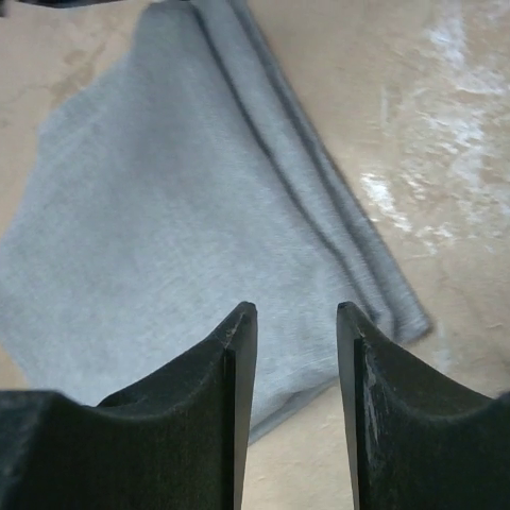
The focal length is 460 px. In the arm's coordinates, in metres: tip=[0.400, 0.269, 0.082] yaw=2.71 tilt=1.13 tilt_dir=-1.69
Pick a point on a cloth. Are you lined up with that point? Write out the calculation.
Cloth: at (190, 215)
Where the gripper would land if lowered straight down: (379, 314)
Gap right in the image ≈ -0.115 m
Gap up in the image ≈ 0.059 m
Image right, in the arm's axes = (cos(yaw), sin(yaw)) = (cos(2.71), sin(2.71)) = (-0.908, 0.418)
Image up, in the arm's axes = (-sin(yaw), cos(yaw)) = (-0.418, -0.908)
Move = gap right × image right + gap up × image up = -0.115 × (-0.908, 0.418) + 0.059 × (-0.418, -0.908) = (0.080, -0.102) m
Target = tip + move = (0.400, 0.269) + (0.080, -0.102) = (0.480, 0.167) m
Length of the move = √(0.080² + (-0.102)²) = 0.130 m
Lined up (within 0.02 m)? 0.130 ≥ 0.02, so no
